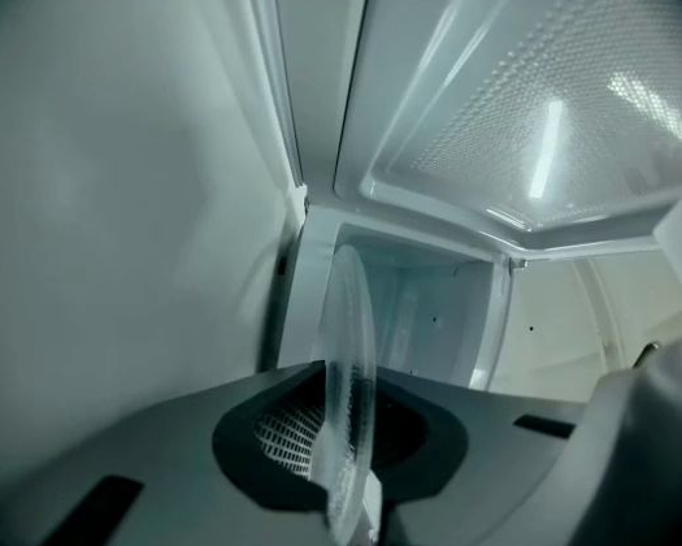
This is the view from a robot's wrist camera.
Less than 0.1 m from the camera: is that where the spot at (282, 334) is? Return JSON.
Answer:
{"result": false}
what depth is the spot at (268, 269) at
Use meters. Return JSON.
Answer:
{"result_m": 0.146}
